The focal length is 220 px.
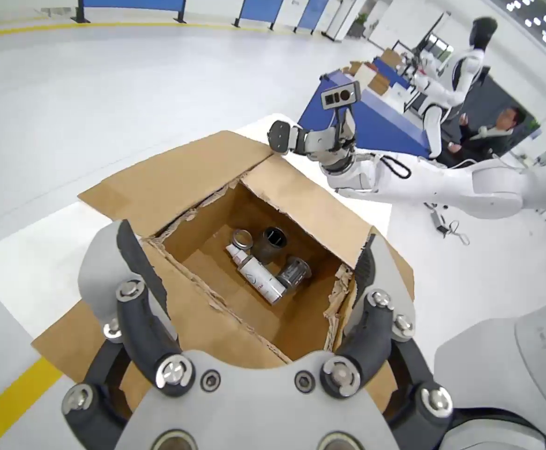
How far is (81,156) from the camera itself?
112.2 cm

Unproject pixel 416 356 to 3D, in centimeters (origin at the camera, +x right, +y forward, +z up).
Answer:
(5.4, 8.4, -4.9)

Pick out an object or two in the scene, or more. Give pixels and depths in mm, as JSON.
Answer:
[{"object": "round metal tin", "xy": [241, 242], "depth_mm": 450}, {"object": "small jar", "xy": [296, 271], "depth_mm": 438}, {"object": "dark cylinder", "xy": [271, 244], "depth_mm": 405}, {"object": "white bottle", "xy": [258, 276], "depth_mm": 405}]

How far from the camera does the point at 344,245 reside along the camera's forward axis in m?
0.362

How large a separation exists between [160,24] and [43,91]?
2.101 m

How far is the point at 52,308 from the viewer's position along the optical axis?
26.2 centimetres

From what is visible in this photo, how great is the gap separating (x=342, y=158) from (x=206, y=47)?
3.275 metres

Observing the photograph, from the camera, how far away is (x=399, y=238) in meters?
2.023

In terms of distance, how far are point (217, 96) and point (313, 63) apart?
3532mm

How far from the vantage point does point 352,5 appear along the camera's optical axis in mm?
5797

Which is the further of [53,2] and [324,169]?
[53,2]

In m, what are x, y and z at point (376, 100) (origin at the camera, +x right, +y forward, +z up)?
(0.565, 1.232, 0.682)

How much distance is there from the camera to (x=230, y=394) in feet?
0.208

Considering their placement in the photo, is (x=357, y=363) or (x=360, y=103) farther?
(x=360, y=103)

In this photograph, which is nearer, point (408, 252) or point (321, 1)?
point (408, 252)

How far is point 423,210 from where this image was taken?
255.7cm

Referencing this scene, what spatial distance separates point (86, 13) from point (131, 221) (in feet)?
10.637

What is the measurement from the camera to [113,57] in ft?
5.753
